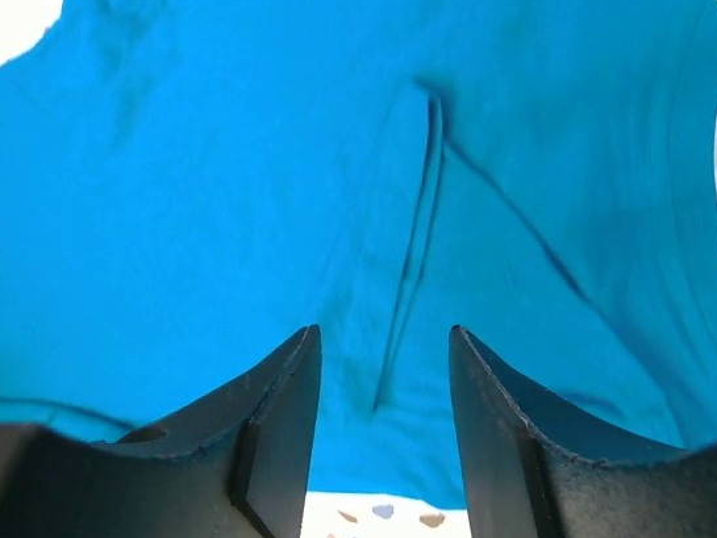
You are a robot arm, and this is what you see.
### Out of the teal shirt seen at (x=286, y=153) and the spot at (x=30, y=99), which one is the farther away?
spot at (x=30, y=99)

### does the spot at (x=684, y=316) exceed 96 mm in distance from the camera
Yes

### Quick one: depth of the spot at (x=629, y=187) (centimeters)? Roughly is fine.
19

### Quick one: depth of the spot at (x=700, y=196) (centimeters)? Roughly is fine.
18

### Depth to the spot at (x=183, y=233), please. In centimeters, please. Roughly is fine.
32

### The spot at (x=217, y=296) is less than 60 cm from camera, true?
Yes

